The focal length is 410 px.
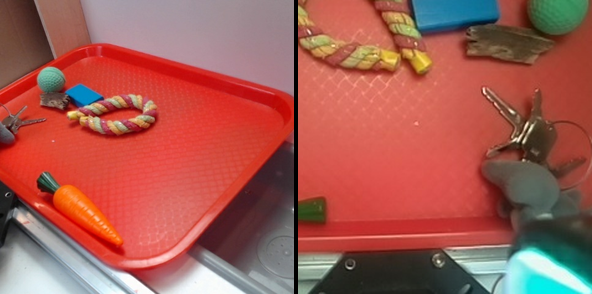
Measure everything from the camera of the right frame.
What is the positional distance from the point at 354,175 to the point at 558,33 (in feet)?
0.578

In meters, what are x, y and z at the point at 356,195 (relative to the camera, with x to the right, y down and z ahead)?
(-0.060, 0.034, 0.280)

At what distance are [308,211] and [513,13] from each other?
0.677 feet

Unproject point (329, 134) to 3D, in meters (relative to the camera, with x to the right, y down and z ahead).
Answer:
(-0.079, -0.008, 0.278)

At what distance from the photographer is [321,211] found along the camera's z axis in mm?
264

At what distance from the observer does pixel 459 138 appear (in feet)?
0.977

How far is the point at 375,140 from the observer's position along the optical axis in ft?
0.936

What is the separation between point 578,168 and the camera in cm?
31.7

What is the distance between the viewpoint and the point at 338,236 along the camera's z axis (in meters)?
0.261

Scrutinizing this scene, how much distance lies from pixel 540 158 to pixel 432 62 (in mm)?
101

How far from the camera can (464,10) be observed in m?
0.290

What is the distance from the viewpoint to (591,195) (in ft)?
1.041

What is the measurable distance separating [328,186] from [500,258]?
130mm

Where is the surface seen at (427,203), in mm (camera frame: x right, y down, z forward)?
(-11, 40, 291)

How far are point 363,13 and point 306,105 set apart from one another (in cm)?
7.8

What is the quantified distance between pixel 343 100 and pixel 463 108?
0.086 metres

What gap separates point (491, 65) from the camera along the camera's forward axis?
306 millimetres

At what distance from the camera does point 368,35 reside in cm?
28.6
